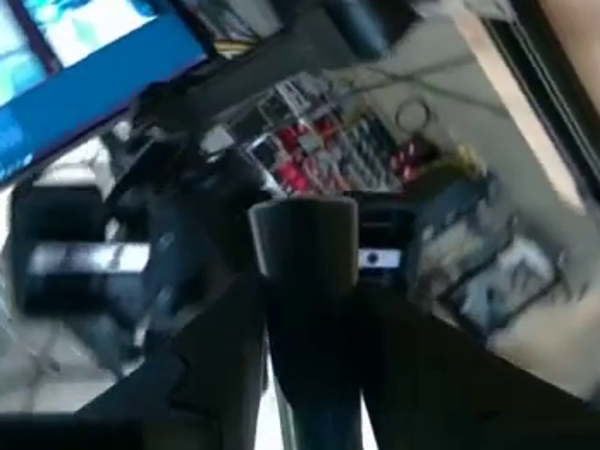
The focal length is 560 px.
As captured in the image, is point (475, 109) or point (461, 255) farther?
point (461, 255)

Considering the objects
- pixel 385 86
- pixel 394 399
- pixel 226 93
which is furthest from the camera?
pixel 385 86

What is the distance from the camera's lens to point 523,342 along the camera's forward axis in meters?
5.07

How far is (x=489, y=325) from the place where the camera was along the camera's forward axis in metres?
4.60

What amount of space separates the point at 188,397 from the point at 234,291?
3.7 cm

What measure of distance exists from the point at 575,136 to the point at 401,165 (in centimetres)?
470.8

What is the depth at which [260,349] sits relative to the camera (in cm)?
9.1

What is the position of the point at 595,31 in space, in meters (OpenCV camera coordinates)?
(0.226, -0.149, 0.437)

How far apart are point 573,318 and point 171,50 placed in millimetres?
4274

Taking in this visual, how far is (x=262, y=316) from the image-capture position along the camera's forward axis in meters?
0.10

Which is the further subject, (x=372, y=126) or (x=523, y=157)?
(x=372, y=126)

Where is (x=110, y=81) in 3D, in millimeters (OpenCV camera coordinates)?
(-253, -192, 720)

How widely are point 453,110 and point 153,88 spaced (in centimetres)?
359.6

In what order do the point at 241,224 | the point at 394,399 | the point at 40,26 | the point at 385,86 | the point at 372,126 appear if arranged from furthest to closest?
the point at 372,126
the point at 385,86
the point at 40,26
the point at 241,224
the point at 394,399

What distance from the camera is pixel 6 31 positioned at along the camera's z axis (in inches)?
29.22

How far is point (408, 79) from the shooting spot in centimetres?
415.0

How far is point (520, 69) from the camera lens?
1.803 ft

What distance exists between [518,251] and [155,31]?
13.739 feet

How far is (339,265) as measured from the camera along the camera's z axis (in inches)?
3.82

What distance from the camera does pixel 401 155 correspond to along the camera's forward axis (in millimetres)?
5253

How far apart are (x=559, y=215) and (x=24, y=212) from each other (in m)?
3.76

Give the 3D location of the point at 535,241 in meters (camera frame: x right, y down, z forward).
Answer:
(1.736, 0.116, 4.275)

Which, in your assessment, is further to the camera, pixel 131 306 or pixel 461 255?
pixel 461 255
